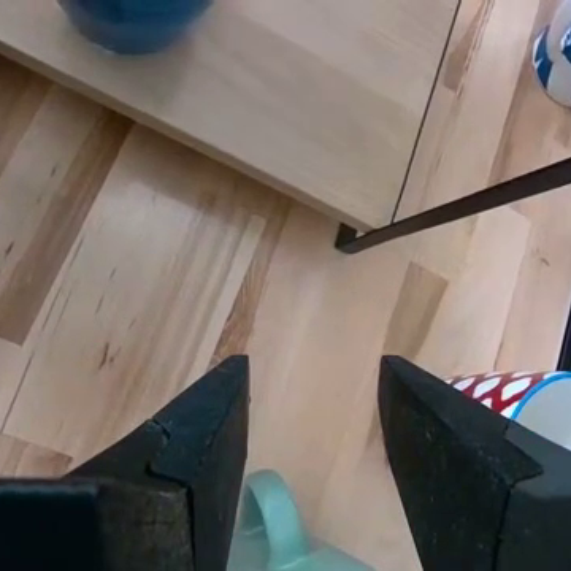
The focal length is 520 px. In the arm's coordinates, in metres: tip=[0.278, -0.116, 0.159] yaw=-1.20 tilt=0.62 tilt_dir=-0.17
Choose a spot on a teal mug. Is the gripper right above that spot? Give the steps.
Teal mug: at (273, 544)
Going straight down, the gripper lands at: (183, 379)
Error right in the picture: about 0.021 m
Error up in the picture: about -0.062 m
Picture right, in the arm's axes = (cos(yaw), sin(yaw)) = (cos(-1.20), sin(-1.20)) = (0.362, -0.932)
Picture up, in the arm's axes = (-sin(yaw), cos(yaw)) = (0.932, 0.362)
Move = error right * picture right + error up * picture up = 0.021 * (0.362, -0.932) + (-0.062) * (0.932, 0.362) = (-0.050, -0.042) m
Goal = tip + move = (0.278, -0.116) + (-0.050, -0.042) = (0.228, -0.158) m
Length of the move = sqrt((-0.050)^2 + (-0.042)^2) = 0.065 m
Lined up (within 0.02 m)? 0.065 >= 0.02, so no
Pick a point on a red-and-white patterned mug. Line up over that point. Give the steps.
Red-and-white patterned mug: at (562, 403)
Going straight down, the gripper lands at: (183, 379)
Error right in the picture: about 0.157 m
Error up in the picture: about -0.013 m
Picture right, in the arm's axes = (cos(yaw), sin(yaw)) = (cos(-1.20), sin(-1.20)) = (0.362, -0.932)
Picture up, in the arm's axes = (-sin(yaw), cos(yaw)) = (0.932, 0.362)
Move = error right * picture right + error up * picture up = 0.157 * (0.362, -0.932) + (-0.013) * (0.932, 0.362) = (0.045, -0.151) m
Goal = tip + move = (0.278, -0.116) + (0.045, -0.151) = (0.323, -0.267) m
Length of the move = sqrt(0.045^2 + (-0.151)^2) = 0.158 m
Lined up to begin with (within 0.02 m)? 0.158 >= 0.02, so no
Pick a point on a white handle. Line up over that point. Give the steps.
White handle: at (554, 34)
Going straight down, the gripper lands at: (183, 379)
Error right in the picture: about 0.246 m
Error up in the picture: about 0.235 m
Picture right, in the arm's axes = (cos(yaw), sin(yaw)) = (cos(-1.20), sin(-1.20)) = (0.362, -0.932)
Picture up, in the arm's axes = (-sin(yaw), cos(yaw)) = (0.932, 0.362)
Move = error right * picture right + error up * picture up = 0.246 * (0.362, -0.932) + 0.235 * (0.932, 0.362) = (0.308, -0.144) m
Goal = tip + move = (0.278, -0.116) + (0.308, -0.144) = (0.586, -0.260) m
Length of the move = sqrt(0.308^2 + (-0.144)^2) = 0.340 m
Lined up to begin with (within 0.02 m)? 0.340 >= 0.02, so no
